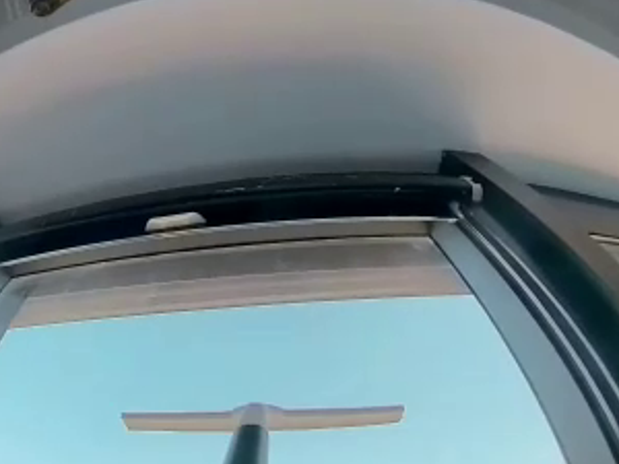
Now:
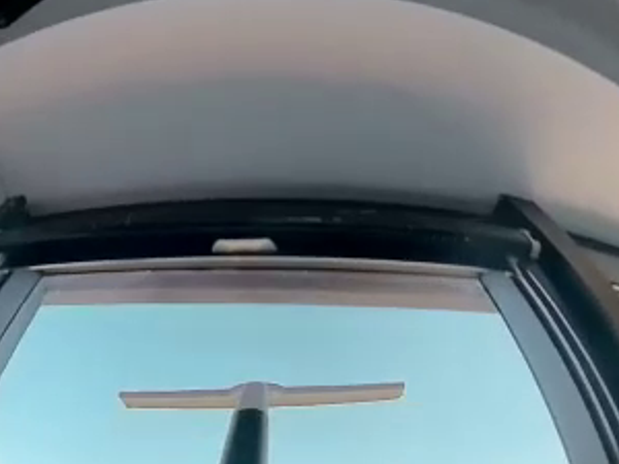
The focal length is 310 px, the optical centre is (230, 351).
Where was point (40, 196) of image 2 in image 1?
[7, 207]
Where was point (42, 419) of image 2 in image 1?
[3, 405]
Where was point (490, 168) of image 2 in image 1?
[434, 127]
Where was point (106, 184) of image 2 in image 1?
[63, 188]
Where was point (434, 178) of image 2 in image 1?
[373, 143]
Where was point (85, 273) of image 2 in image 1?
[49, 272]
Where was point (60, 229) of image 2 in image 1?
[18, 229]
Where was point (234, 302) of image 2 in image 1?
[184, 282]
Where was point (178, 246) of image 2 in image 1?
[118, 230]
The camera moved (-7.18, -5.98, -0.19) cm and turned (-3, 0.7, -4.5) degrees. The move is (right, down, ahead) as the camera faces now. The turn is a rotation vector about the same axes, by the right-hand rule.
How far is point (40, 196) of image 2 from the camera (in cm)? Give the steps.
In image 1: (7, 207)
Lens distortion: too large to triangulate
Depth by eye ≈ 47.9 cm
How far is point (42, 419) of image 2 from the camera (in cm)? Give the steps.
In image 1: (3, 405)
Lens distortion: too large to triangulate
Depth by eye ≈ 37.0 cm
